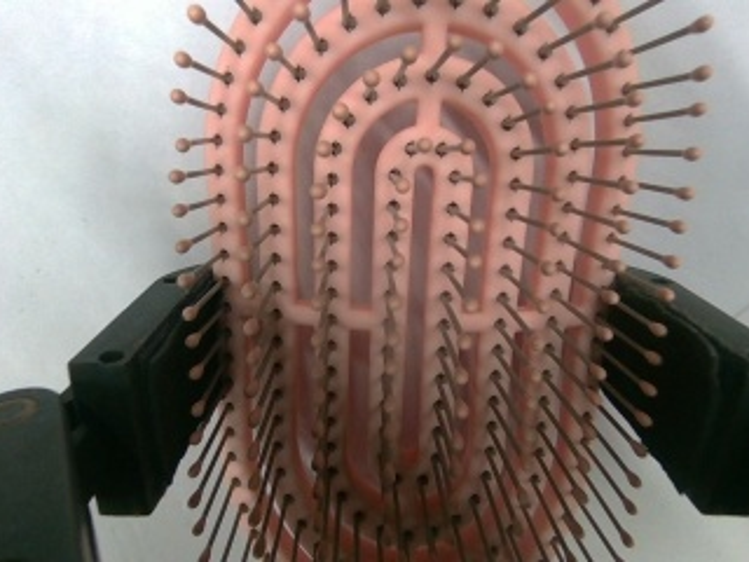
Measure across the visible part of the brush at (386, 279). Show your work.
Actual span ≈ 7.1 cm
Opposite edges: (179, 279), (649, 279)
Span in the image = 649 − 179 = 470 px
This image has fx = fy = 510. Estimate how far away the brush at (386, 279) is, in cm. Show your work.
Depth = focal length × actual span ÷ span in the image = 510 × 7.1 ÷ 470 = 7.7 cm
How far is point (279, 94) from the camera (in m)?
0.072
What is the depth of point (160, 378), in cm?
6.5
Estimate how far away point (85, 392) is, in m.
0.059
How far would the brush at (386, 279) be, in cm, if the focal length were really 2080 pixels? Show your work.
Depth = focal length × actual span ÷ span in the image = 2080 × 7.1 ÷ 470 = 31.4 cm
